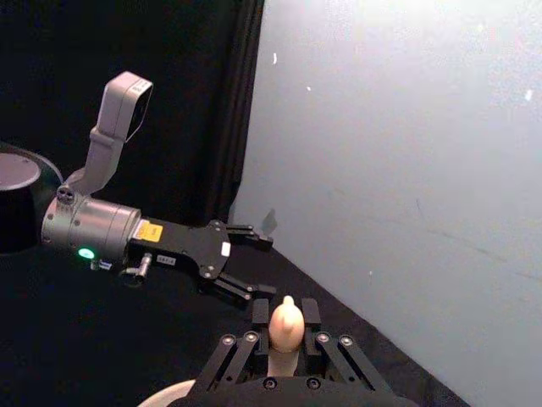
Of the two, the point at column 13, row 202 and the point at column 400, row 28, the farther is the point at column 400, row 28.
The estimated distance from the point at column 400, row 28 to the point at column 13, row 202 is 55.3 centimeters.
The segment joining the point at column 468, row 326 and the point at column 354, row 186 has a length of 26.9 centimeters.
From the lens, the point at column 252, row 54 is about 91.9 centimeters away.
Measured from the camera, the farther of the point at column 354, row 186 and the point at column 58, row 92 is the point at column 58, row 92.
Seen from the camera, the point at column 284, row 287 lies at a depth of 58.8 centimeters.
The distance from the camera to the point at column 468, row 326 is 40.0 centimeters.
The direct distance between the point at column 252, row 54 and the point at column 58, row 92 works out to 49.5 centimeters.
